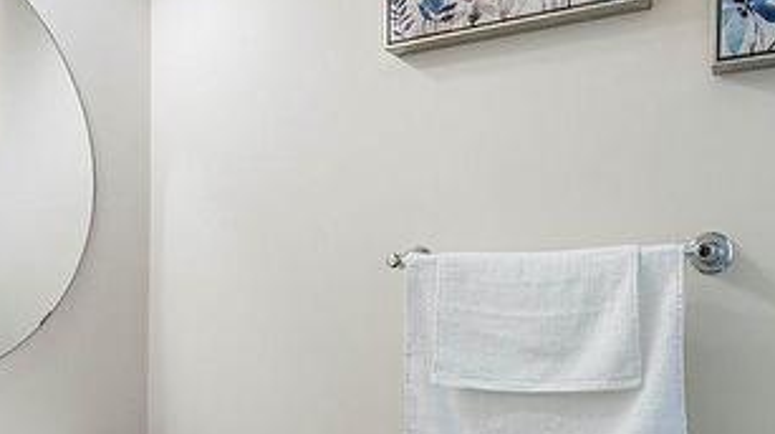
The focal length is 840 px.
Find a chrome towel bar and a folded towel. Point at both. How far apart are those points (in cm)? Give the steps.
Chrome towel bar: at (698, 253), depth ~ 102.4 cm
Folded towel: at (559, 425), depth ~ 106.0 cm
Difference across the image ~ 27.1 cm
Depth difference = 106.0 - 102.4 = 3.6 cm
Distance = sqrt(difference across the image**2 + depth difference**2) = sqrt(27.1**2 + 3.6**2) = 27.3 cm
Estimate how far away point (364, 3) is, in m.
1.265
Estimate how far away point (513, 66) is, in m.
1.164
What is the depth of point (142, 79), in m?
1.454
